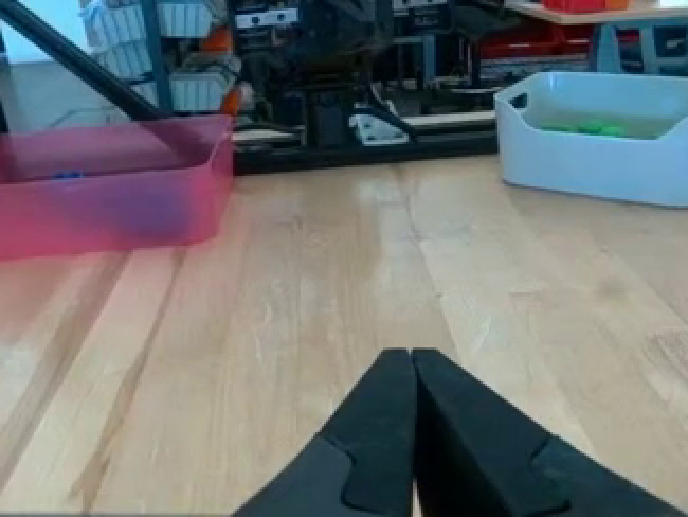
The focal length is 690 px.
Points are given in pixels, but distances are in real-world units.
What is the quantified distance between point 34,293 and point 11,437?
17.6 cm

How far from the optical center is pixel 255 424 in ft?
1.156

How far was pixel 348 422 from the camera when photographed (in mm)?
77

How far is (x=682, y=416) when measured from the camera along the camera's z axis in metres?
0.333

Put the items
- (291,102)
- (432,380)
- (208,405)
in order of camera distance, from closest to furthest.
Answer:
(432,380) < (208,405) < (291,102)

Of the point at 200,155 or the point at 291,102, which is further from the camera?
the point at 291,102

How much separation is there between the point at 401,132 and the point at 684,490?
1.708 feet

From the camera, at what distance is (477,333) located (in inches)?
16.31

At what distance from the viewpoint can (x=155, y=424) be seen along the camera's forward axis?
356 mm

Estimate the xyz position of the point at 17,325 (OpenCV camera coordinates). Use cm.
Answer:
(-22.3, 4.6, 46.5)

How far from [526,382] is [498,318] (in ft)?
0.221

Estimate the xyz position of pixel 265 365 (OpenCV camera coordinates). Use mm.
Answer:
(-46, 62, 400)

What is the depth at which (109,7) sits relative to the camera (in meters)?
2.530

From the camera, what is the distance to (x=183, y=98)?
2739 millimetres

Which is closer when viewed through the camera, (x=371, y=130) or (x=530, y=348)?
(x=530, y=348)

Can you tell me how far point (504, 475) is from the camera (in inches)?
2.55

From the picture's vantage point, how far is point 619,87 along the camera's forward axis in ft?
2.165

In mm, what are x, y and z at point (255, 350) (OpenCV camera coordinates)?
(-54, 56, 415)

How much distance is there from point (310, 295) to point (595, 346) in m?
0.189

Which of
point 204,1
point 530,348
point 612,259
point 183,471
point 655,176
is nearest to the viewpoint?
point 183,471

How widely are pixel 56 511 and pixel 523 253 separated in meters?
0.354

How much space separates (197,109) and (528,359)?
257.7 centimetres
